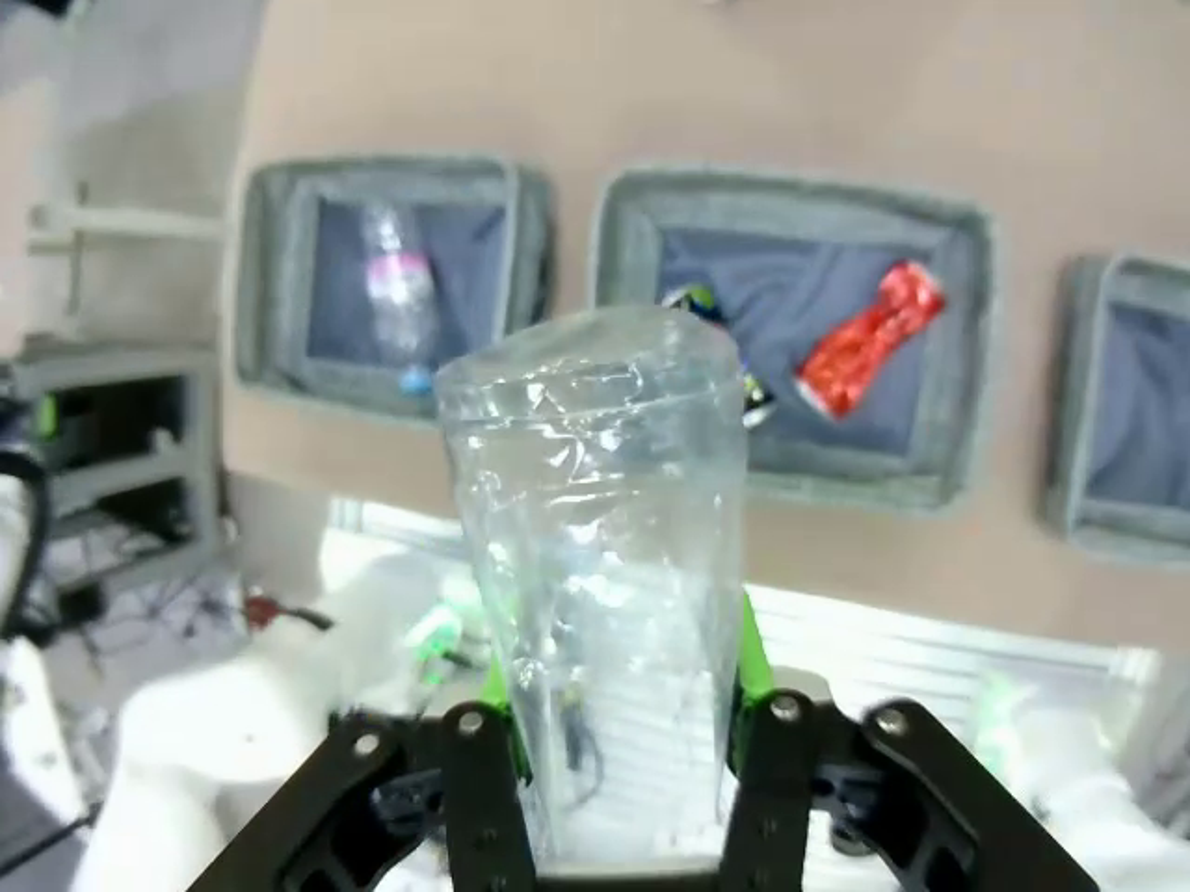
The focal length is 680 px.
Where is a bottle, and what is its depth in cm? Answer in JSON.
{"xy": [398, 277], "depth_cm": 55.6}
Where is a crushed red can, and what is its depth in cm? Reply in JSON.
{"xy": [841, 367], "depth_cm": 46.7}
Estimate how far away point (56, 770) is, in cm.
122.5
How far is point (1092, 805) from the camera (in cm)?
44.3
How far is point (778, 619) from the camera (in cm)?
70.8
